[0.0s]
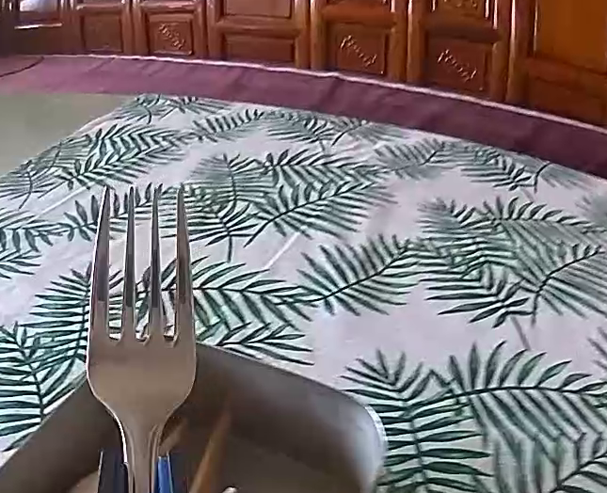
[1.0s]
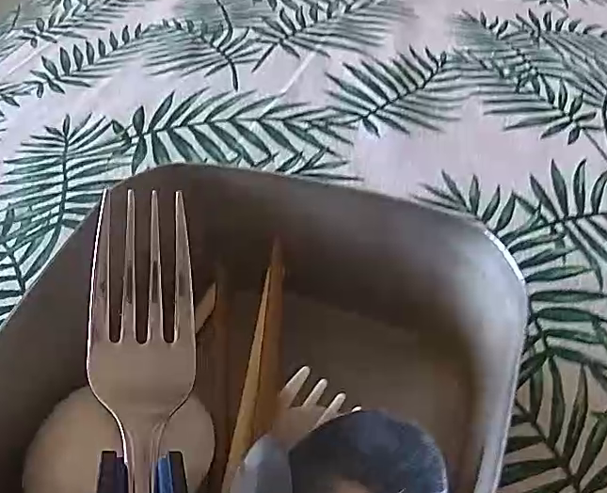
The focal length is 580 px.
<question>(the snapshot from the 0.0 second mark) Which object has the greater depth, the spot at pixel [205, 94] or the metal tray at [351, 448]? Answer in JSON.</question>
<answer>{"answer": "spot at pixel [205, 94]"}</answer>
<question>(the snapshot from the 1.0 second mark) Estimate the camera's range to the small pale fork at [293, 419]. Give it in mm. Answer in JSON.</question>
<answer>{"answer_mm": 137}</answer>
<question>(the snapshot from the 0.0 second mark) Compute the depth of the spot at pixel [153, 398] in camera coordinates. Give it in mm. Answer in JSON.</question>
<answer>{"answer_mm": 127}</answer>
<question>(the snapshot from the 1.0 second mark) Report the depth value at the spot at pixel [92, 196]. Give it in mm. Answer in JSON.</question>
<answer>{"answer_mm": 250}</answer>
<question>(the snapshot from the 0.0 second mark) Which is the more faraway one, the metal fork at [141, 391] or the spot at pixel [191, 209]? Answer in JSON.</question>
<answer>{"answer": "spot at pixel [191, 209]"}</answer>
